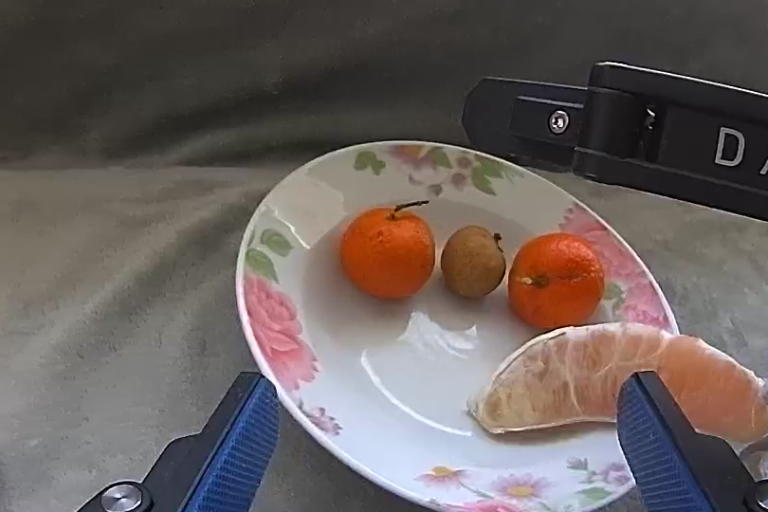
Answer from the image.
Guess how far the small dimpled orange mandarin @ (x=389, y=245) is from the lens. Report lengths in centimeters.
about 21.7 centimeters
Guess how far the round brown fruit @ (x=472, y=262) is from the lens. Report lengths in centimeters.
about 24.1 centimeters
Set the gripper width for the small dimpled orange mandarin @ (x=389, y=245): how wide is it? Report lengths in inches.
about 1.4 inches
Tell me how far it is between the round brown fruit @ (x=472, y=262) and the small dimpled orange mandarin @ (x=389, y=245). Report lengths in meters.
about 0.041 meters
